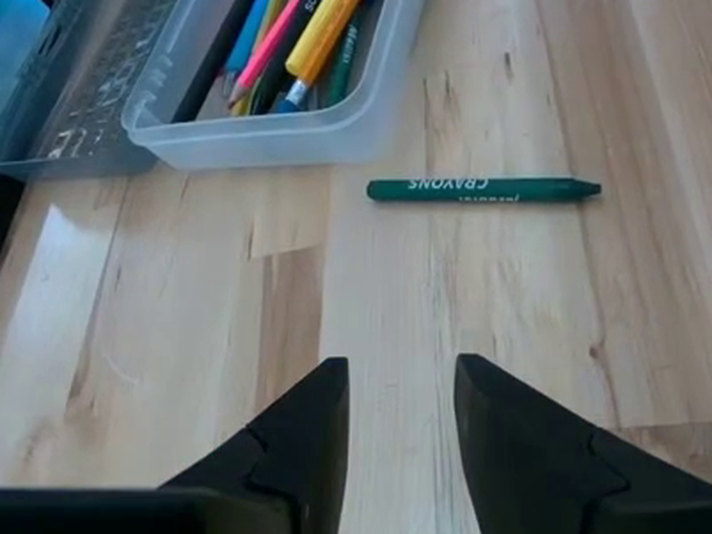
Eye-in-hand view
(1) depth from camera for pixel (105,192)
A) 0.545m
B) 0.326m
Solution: B
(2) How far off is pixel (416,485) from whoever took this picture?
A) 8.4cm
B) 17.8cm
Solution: B
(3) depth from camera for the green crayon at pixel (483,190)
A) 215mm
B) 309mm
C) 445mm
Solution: A
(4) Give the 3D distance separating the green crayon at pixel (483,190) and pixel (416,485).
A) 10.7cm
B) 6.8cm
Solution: A
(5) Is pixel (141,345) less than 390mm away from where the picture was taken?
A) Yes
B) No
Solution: A
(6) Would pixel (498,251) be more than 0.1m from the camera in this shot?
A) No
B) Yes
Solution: B
